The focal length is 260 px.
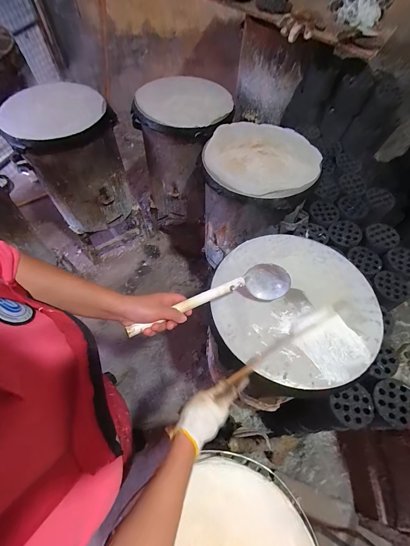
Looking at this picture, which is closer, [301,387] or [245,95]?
[301,387]

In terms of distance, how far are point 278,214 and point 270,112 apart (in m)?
0.758

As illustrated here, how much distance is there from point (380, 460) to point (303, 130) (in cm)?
141.4

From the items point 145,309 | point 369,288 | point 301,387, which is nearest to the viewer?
point 145,309

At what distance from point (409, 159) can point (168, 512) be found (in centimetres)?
204.1

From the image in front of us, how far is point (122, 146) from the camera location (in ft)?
6.793

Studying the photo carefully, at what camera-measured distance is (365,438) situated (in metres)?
1.140

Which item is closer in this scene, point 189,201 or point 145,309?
point 145,309

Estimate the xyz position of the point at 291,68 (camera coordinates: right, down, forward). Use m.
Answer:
(0.379, -0.895, 1.138)

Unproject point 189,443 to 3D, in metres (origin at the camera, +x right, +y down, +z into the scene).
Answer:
(-0.023, 0.260, 0.396)

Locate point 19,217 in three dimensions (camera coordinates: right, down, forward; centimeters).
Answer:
(-72.1, -21.6, 101.2)

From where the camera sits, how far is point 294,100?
1113mm

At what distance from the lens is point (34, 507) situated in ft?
0.645

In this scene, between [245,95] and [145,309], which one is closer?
[145,309]

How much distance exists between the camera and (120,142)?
6.779 ft

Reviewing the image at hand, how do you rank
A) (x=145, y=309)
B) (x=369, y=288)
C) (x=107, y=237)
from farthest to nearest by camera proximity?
1. (x=107, y=237)
2. (x=369, y=288)
3. (x=145, y=309)

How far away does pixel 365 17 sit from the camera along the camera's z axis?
104.9 centimetres

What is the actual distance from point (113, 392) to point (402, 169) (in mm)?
1897

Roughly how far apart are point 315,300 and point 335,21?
1305 mm

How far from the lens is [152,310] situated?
0.445 meters

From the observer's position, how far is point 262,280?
57.8 cm

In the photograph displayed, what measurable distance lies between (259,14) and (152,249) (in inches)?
48.59

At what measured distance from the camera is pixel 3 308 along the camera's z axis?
26.2 cm
